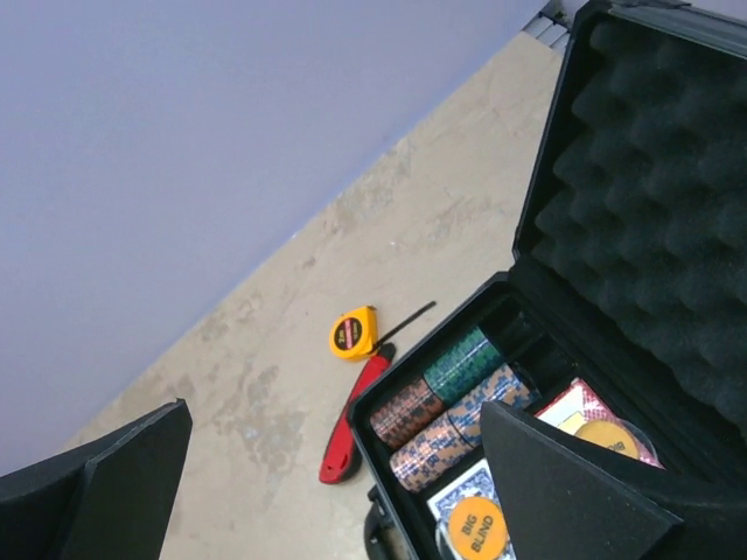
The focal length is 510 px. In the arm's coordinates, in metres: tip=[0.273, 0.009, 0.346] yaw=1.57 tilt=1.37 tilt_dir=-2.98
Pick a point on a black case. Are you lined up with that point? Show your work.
Black case: at (665, 280)
Spot straight below the gripper: (623, 531)
Gap right in the image ≈ 0.088 m
Gap up in the image ≈ 0.131 m
Image right, in the arm's axes = (cos(yaw), sin(yaw)) = (cos(1.57), sin(1.57)) = (0.001, 1.000)
Image up, in the arm's axes = (-sin(yaw), cos(yaw)) = (-1.000, 0.001)
Move = gap right × image right + gap up × image up = 0.088 × (0.001, 1.000) + 0.131 × (-1.000, 0.001) = (-0.131, 0.088) m
Target = tip + move = (0.273, 0.009) + (-0.131, 0.088) = (0.142, 0.097) m
Length of the move = √((-0.131)² + 0.088²) = 0.158 m
Lined up (within 0.02 m)? 0.158 ≥ 0.02, so no
